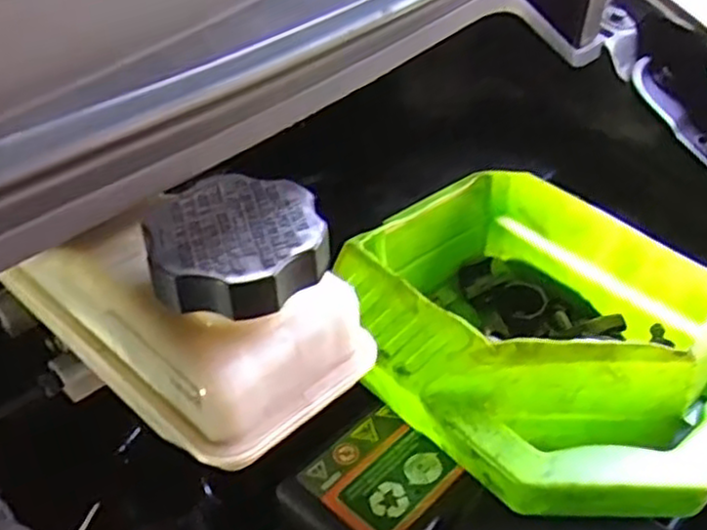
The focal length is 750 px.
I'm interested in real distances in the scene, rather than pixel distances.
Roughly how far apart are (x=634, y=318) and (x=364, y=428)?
0.173 m

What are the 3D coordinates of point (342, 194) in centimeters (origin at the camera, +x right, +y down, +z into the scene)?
(-0.9, -5.5, 58.7)

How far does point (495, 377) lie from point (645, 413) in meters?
0.079

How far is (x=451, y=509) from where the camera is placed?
1.175ft

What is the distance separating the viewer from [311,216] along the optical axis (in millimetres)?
256

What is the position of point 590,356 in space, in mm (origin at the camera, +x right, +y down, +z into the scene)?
(110, 43, 342)

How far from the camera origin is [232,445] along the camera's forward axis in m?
0.261

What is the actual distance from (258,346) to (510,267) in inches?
11.47

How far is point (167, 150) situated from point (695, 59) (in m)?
0.430

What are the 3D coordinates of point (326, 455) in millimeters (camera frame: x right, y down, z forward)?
(-15, 105, 413)

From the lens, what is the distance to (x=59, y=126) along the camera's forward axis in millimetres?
242

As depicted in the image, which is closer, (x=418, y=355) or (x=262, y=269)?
(x=262, y=269)

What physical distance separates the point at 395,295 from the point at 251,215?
0.458 feet

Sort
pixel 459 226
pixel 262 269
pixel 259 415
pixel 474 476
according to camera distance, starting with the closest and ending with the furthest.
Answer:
pixel 262 269 → pixel 259 415 → pixel 474 476 → pixel 459 226

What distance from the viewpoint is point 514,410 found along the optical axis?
363 millimetres

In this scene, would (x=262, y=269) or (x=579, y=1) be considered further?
(x=579, y=1)

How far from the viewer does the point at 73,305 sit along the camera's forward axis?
0.310 m

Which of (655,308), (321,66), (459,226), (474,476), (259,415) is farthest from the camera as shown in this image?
(459,226)

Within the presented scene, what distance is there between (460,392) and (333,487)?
0.301 feet

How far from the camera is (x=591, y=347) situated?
339 mm

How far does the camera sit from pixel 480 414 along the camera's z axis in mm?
353

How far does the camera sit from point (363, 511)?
0.386 metres
